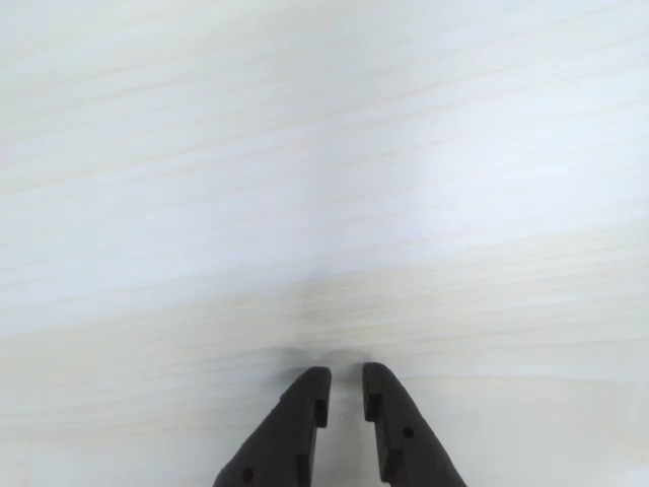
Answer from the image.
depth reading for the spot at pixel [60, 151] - 0.134 m.
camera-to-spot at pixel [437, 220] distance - 0.114 m.
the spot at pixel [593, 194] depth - 0.107 m.
